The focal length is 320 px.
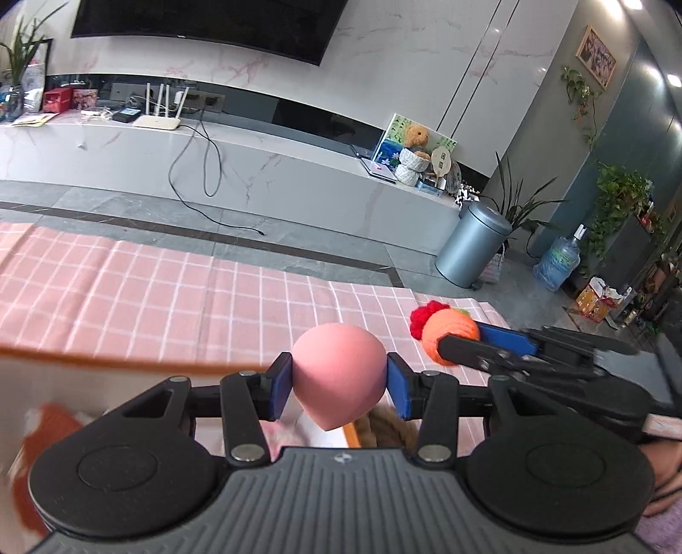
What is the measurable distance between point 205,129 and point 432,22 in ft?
3.825

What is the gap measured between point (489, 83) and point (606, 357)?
1721 mm

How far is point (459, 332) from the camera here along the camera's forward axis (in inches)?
7.99

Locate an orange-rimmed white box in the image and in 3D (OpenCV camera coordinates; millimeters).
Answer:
(128, 367), at (-146, 57, 176)

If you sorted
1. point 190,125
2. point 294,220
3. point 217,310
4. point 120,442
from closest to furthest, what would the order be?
point 120,442, point 217,310, point 190,125, point 294,220

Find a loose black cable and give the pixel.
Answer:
(204,171)

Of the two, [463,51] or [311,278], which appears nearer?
[311,278]

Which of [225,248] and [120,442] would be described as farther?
[225,248]

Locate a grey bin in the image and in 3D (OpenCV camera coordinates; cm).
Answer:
(472, 242), at (62.7, -20.2, 144.1)

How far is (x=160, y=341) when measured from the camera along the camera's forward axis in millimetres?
316

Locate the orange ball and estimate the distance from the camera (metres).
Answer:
[448,331], 0.204 metres

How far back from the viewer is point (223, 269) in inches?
17.55

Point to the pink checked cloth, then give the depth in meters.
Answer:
(148, 289), 0.360 meters

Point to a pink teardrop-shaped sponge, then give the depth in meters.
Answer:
[338, 376], 0.128 meters

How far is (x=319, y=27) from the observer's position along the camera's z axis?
0.980m

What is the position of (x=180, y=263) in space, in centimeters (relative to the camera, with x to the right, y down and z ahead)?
(-23.5, -3.1, 41.9)

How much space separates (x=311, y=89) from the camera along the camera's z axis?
126.0 cm

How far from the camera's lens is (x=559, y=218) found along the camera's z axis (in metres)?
2.039

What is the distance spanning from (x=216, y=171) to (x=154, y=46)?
2.393 feet

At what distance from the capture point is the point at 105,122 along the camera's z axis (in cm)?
93.7

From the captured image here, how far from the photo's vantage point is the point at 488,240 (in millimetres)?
1407

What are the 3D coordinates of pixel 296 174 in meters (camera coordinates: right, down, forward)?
(-0.195, -0.460, 1.277)

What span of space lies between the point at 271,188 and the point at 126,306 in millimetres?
1063
